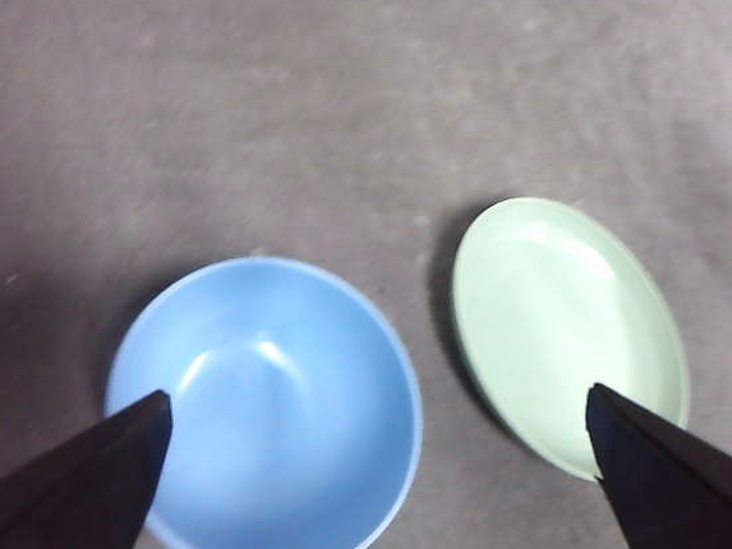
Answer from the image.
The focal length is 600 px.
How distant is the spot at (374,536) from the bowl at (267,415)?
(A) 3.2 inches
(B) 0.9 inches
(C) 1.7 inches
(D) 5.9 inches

A

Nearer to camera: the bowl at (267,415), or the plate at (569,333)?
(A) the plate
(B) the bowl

B

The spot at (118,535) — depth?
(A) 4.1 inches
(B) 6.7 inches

A

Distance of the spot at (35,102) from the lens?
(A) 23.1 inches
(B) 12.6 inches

B

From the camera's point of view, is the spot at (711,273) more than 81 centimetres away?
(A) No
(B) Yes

A

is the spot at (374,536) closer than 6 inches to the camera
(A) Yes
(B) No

B

